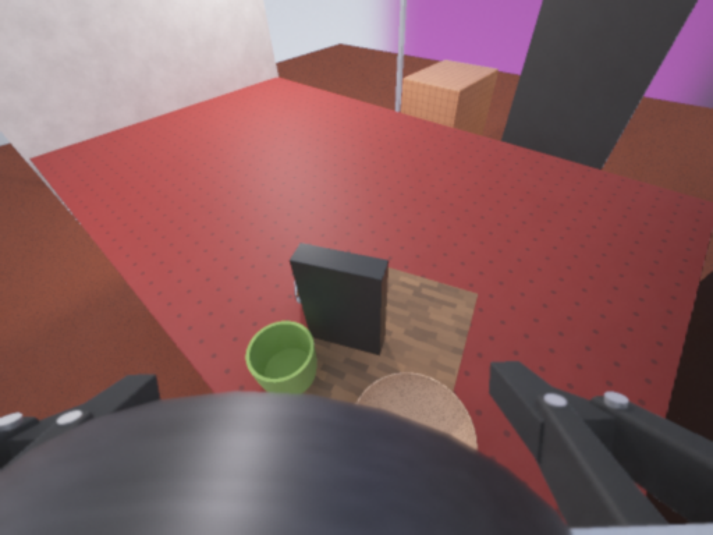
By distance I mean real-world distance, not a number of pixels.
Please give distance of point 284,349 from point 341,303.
about 15.6 cm
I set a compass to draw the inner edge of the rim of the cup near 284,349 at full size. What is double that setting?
about 8.7 cm
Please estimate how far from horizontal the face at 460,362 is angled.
about 3 deg
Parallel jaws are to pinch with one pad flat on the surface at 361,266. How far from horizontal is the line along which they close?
about 89 deg
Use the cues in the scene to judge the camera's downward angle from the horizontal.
about 47 deg
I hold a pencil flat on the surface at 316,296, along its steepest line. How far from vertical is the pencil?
about 0 deg
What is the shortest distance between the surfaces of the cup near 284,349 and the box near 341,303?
about 1.9 cm
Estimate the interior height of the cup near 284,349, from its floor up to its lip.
about 6.6 cm
